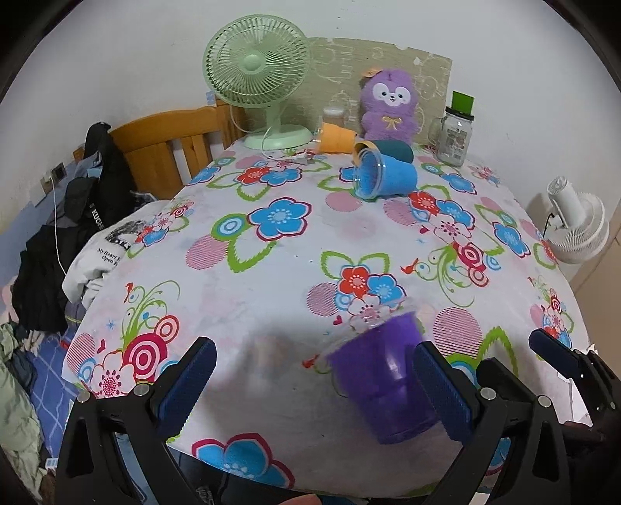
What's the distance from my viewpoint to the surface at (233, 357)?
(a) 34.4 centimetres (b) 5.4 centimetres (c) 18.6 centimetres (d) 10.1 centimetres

(c) 18.6 centimetres

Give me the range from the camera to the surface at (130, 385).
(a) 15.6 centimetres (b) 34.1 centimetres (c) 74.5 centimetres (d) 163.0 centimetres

(a) 15.6 centimetres

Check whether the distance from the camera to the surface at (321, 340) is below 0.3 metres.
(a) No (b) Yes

(b) Yes

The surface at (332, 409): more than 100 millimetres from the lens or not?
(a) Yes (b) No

(a) Yes

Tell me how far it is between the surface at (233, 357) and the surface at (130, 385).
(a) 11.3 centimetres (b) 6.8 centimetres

(a) 11.3 centimetres

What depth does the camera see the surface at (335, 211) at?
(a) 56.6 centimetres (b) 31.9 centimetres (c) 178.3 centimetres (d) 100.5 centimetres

(b) 31.9 centimetres

